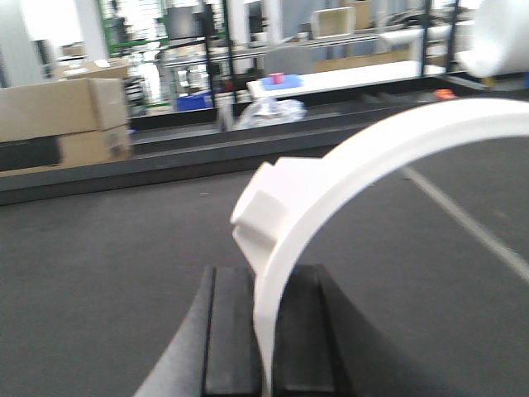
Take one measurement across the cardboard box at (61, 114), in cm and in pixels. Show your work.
Real size ≈ 12.2 cm
Edges: (58, 82), (64, 133)
Size in pixels = sqrt((64 - 58)^2 + (133 - 82)^2) = 51 px
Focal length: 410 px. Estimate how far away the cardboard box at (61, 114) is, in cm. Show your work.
Distance = focal length * real size / size in pixels = 410 * 12.2 / 51 = 98.1 cm
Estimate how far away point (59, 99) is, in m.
0.986
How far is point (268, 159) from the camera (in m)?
1.147
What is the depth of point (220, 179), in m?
1.077
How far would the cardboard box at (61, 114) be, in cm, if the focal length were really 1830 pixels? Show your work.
Distance = focal length * real size / size in pixels = 1830 * 12.2 / 51 = 437.8 cm
